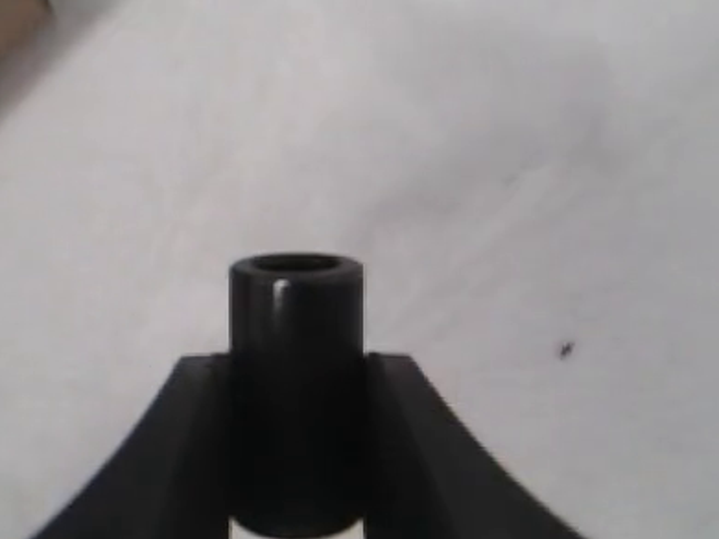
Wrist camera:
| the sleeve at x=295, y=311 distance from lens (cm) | 10.9 |
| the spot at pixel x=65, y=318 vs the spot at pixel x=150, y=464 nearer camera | spot at pixel x=150, y=464 |
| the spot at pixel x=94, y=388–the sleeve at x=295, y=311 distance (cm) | 10.0 |
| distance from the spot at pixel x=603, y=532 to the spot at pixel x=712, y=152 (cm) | 8.4 |
